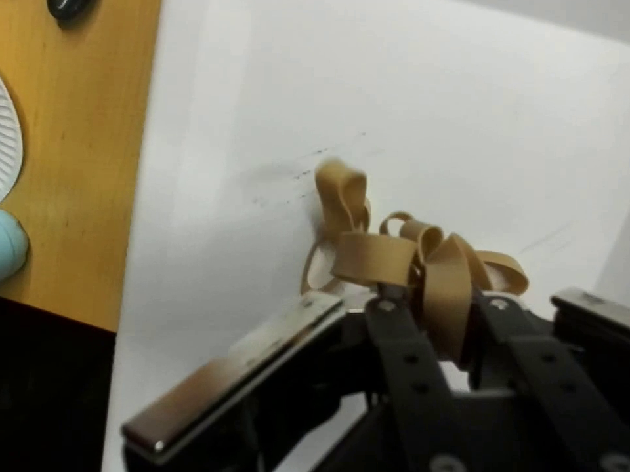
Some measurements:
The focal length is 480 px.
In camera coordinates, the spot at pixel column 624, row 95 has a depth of 0.20 m.
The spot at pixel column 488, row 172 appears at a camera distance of 0.22 m.
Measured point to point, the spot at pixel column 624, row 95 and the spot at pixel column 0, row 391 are 0.64 m apart.
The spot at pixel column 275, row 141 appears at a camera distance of 0.23 m.
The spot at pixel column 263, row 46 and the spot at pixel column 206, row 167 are 0.06 m apart.
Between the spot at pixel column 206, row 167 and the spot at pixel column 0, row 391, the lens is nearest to the spot at pixel column 206, row 167.
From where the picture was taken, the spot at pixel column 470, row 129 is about 0.21 m away.
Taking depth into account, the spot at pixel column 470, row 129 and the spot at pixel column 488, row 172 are 0.02 m apart.
